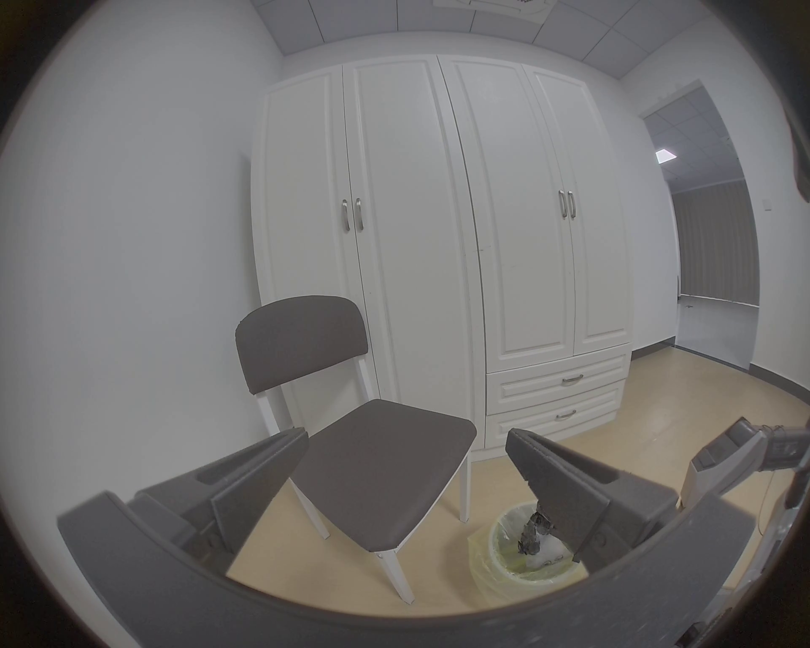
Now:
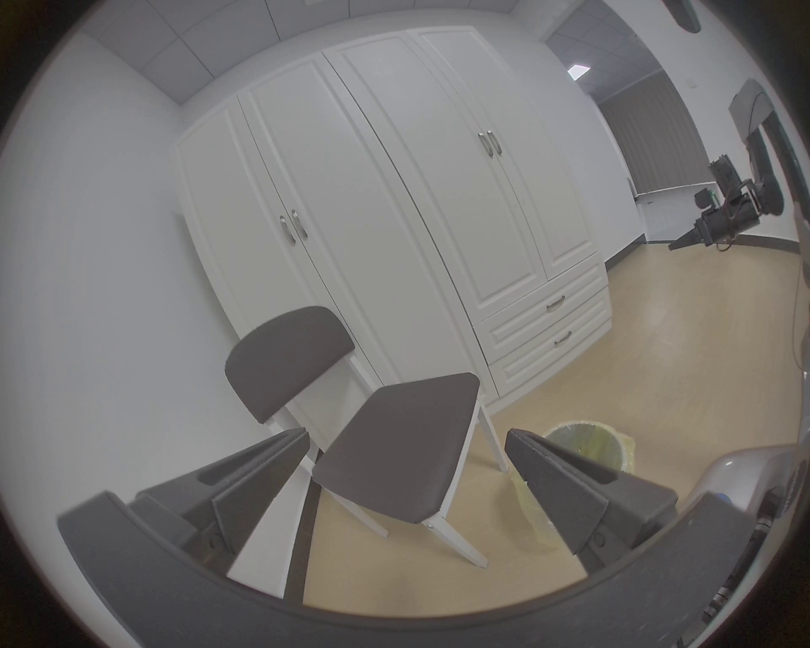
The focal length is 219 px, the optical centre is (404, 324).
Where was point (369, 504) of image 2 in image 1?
[330, 514]
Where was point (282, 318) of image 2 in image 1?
[311, 300]
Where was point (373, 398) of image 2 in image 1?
[366, 406]
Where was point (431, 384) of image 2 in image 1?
[429, 418]
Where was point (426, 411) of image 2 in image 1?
[416, 443]
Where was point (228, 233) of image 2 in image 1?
[287, 196]
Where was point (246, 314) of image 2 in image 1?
[276, 284]
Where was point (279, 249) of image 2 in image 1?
[330, 231]
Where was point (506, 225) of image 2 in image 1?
[554, 288]
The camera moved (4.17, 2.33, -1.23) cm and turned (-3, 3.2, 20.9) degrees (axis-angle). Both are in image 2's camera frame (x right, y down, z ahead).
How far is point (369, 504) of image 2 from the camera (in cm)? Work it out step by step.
In image 1: (330, 514)
Lens distortion: too large to triangulate
Depth ≈ 32.9 cm
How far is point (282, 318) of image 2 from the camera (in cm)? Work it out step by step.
In image 1: (311, 300)
Lens distortion: too large to triangulate
Depth ≈ 57.3 cm
